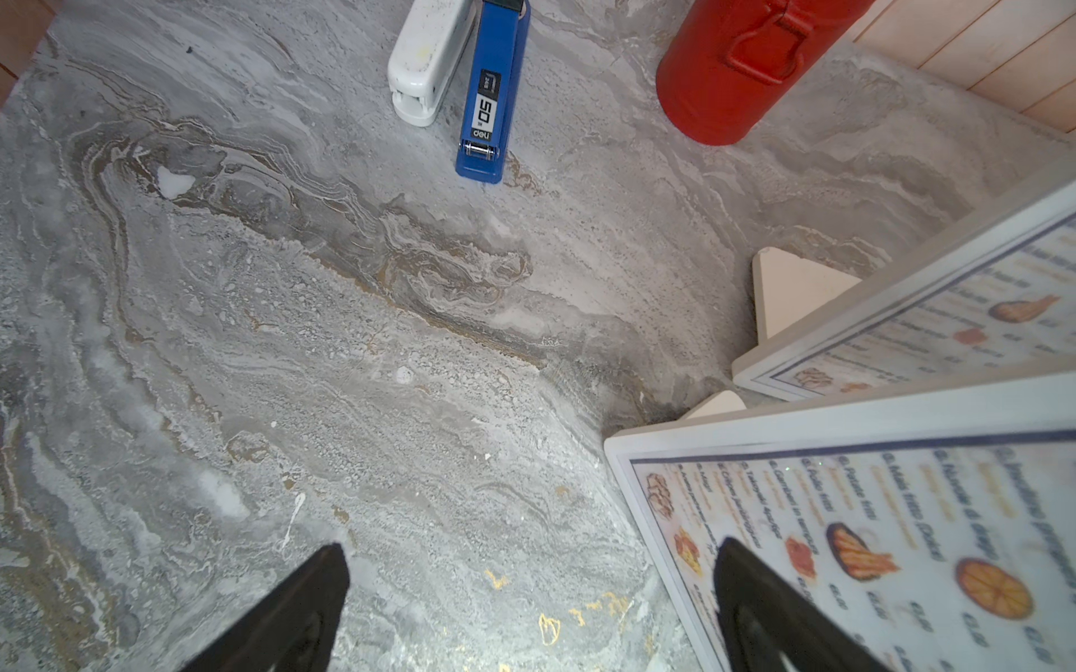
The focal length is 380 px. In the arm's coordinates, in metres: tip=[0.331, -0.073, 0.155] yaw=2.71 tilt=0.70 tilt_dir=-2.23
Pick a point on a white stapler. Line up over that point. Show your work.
White stapler: pixel (427, 57)
Where the gripper would land: (487, 481)
Offset right in the picture ≈ -0.043 m
Offset up in the picture ≈ 0.237 m
Picture right, in the arm's axes = (cos(yaw), sin(yaw)) = (cos(2.71), sin(2.71)) = (-0.908, 0.418)
Picture up, in the arm's axes = (-sin(yaw), cos(yaw)) = (-0.418, -0.908)
Move = offset right * picture right + offset up * picture up = -0.043 * (-0.908, 0.418) + 0.237 * (-0.418, -0.908) = (-0.060, -0.233) m
New position = tip + move = (0.331, -0.073) + (-0.060, -0.233) = (0.271, -0.306) m
Distance to move = sqrt((-0.060)^2 + (-0.233)^2) = 0.241 m
Lined up before the move (within 0.02 m)? 0.241 >= 0.02, so no
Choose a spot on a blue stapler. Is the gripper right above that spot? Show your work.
Blue stapler: pixel (492, 99)
Where the gripper would land: (487, 481)
Offset right in the picture ≈ -0.003 m
Offset up in the picture ≈ 0.214 m
Picture right, in the arm's axes = (cos(yaw), sin(yaw)) = (cos(2.71), sin(2.71)) = (-0.908, 0.418)
Picture up, in the arm's axes = (-sin(yaw), cos(yaw)) = (-0.418, -0.908)
Move = offset right * picture right + offset up * picture up = -0.003 * (-0.908, 0.418) + 0.214 * (-0.418, -0.908) = (-0.087, -0.196) m
New position = tip + move = (0.331, -0.073) + (-0.087, -0.196) = (0.244, -0.269) m
Distance to move = sqrt((-0.087)^2 + (-0.196)^2) = 0.214 m
Lined up (within 0.02 m)? 0.214 >= 0.02, so no
